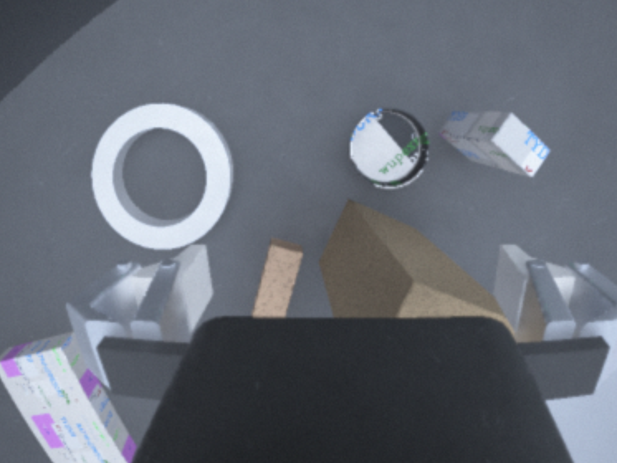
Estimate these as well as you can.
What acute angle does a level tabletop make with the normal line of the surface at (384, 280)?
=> approx. 0°
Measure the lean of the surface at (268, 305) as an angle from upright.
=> approx. 90°
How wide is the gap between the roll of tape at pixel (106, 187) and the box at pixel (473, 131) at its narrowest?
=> approx. 7in
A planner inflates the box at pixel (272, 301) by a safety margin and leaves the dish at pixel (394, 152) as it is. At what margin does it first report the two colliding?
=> approx. 3in
